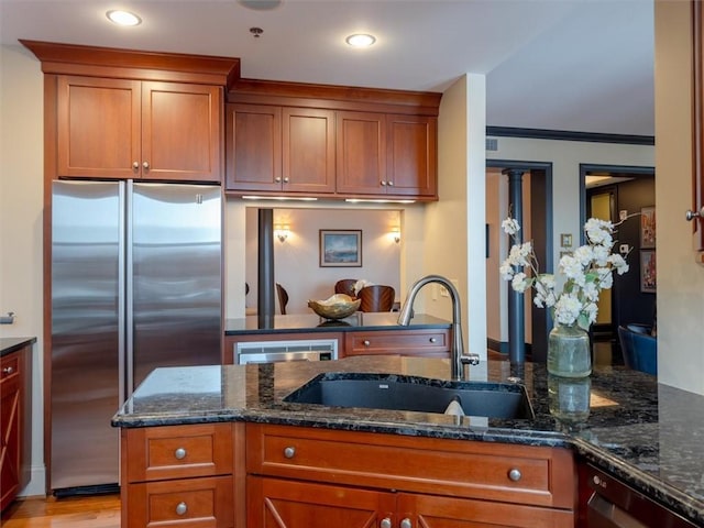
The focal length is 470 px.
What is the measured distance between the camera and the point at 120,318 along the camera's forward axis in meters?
2.64

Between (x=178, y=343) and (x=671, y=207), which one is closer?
(x=671, y=207)

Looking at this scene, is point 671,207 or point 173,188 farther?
point 173,188

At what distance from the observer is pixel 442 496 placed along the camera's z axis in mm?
1196

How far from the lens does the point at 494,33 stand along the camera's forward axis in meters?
2.52

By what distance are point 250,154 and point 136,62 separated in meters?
0.86

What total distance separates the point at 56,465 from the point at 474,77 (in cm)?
345

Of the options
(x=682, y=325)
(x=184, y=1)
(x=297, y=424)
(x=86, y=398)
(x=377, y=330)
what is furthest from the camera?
(x=377, y=330)

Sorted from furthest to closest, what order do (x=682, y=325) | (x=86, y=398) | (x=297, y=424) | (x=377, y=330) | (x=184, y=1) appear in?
(x=377, y=330)
(x=86, y=398)
(x=184, y=1)
(x=682, y=325)
(x=297, y=424)

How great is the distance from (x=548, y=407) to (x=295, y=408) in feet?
2.39

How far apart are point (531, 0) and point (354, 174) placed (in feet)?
5.17

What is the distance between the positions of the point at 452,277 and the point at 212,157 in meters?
1.79

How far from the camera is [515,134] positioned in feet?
15.2

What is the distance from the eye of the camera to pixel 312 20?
2.38 m

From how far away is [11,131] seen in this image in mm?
2732

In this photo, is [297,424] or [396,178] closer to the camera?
[297,424]

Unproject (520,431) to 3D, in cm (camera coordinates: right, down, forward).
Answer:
(42, 41, 115)

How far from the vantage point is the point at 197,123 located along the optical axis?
9.43 feet

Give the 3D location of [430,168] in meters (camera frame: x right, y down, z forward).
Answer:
(0.59, -0.72, 3.52)

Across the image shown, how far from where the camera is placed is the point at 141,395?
1.48m

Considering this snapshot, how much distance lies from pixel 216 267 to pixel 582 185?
12.8ft

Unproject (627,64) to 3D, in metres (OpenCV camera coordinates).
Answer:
(1.82, -1.32, 3.09)

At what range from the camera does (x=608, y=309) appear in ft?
25.3
